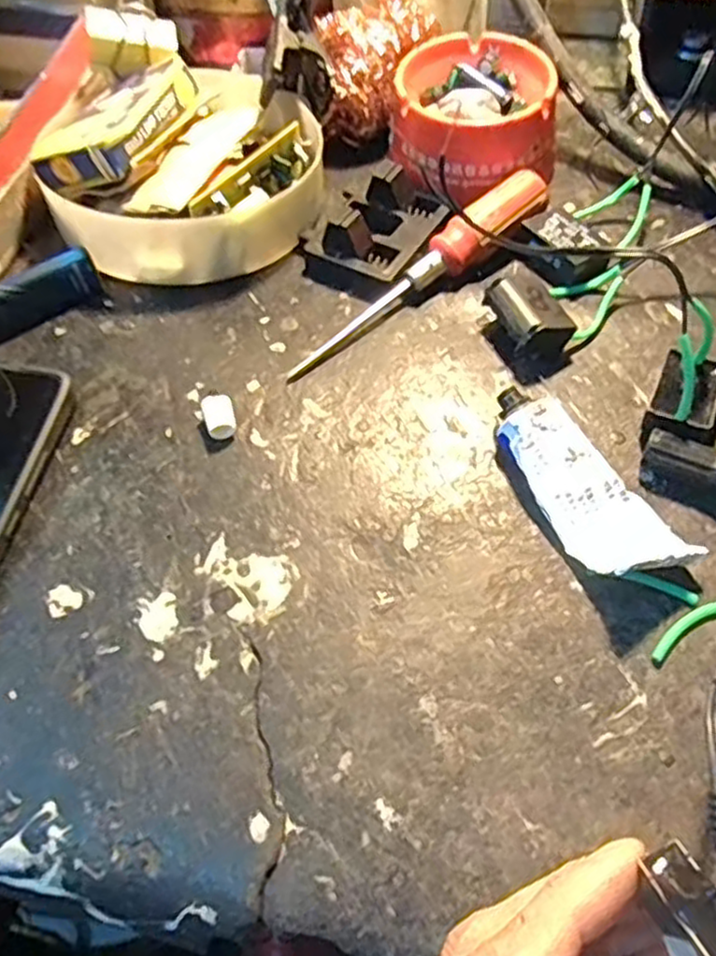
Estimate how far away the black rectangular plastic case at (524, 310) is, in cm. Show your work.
Edge pixels: (498, 275), (561, 352)
Real size across the view ≈ 4.4 cm
Apparent size = √((561 - 498)² + (352 - 275)²) = 99 px
Focal length ≈ 740 px
Depth = focal length × real size / apparent size = 740 × 4.4 / 99 = 32.9 cm
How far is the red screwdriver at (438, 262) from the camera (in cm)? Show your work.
Edge pixels: (292, 383), (540, 176)
Real size across the view ≈ 14.7 cm
Apparent size = √((540 - 292)² + (383 - 176)²) = 323 px
Depth = focal length × real size / apparent size = 740 × 14.7 / 323 = 33.7 cm
